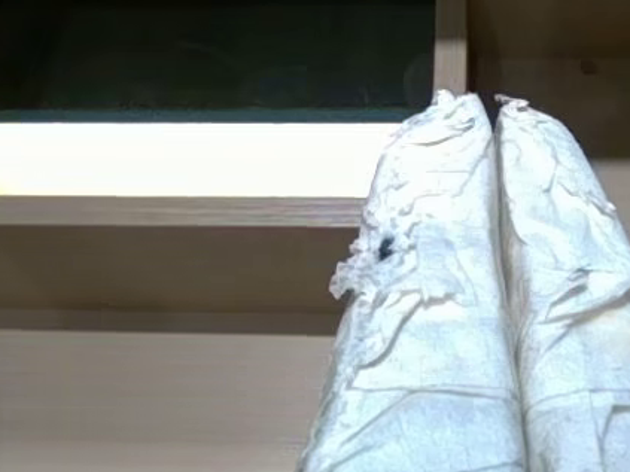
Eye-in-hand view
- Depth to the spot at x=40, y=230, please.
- 0.546 m
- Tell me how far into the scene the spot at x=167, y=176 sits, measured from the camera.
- 0.694 m
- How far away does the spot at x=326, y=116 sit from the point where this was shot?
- 0.699 m
